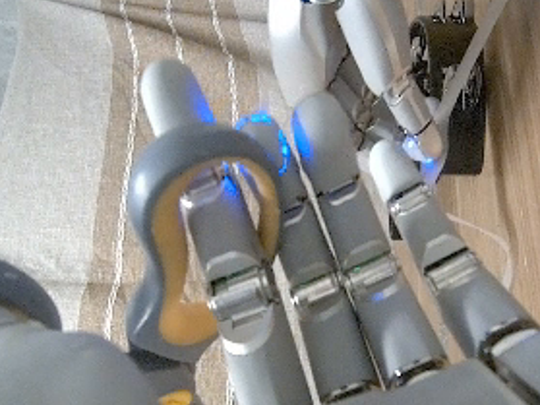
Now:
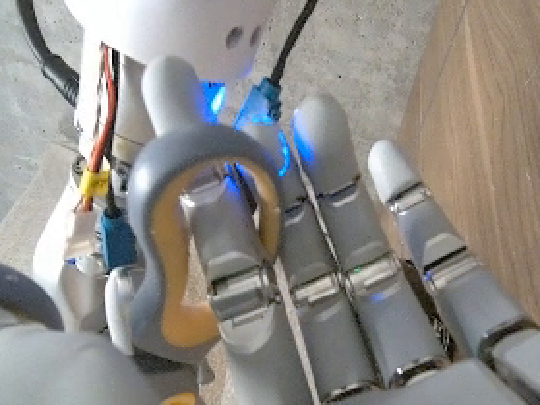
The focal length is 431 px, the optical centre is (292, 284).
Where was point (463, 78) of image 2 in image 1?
out of view
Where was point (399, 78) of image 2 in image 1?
out of view
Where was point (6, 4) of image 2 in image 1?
out of view
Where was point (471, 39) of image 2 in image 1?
out of view
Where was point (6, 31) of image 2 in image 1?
out of view
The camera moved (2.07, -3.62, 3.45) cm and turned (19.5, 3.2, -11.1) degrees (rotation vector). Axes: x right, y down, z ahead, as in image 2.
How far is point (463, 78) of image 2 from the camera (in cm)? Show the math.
Same point in image 1: out of view, so can't triangulate
Depth by eye ~ 51.8 cm
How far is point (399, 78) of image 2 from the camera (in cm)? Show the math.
Same point in image 1: out of view, so can't triangulate
Depth by eye ~ 90.4 cm
